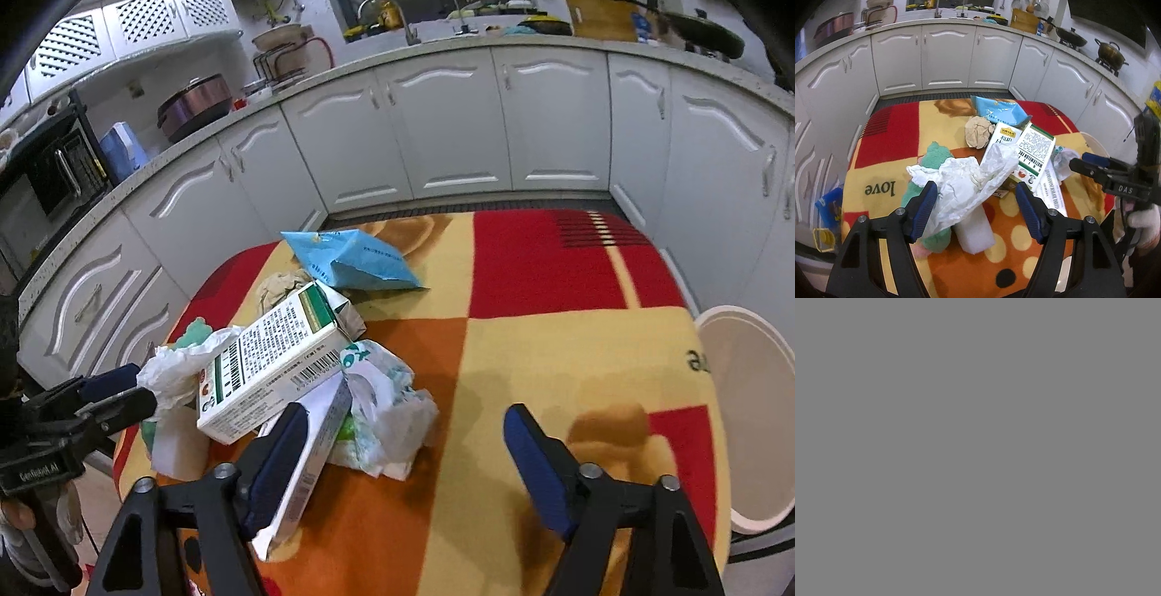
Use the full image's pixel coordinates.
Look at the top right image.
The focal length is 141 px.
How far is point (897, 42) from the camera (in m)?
0.769
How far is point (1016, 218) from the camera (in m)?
0.179
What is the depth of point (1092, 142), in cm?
48.8
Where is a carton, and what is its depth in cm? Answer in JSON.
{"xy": [1033, 154], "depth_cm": 16.9}
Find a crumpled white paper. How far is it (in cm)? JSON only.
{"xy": [971, 181], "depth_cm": 12.9}
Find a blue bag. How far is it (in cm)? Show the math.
Location: (1001, 112)
Endpoints: (997, 123), (1002, 101)
Size in pixels = √((1002 − 997)² + (123 − 101)²) = 23 px
Actual size ≈ 4.2 cm
Distance from the camera = focal length × actual size ÷ size in pixels = 141 × 4.2 ÷ 23 = 25.7 cm
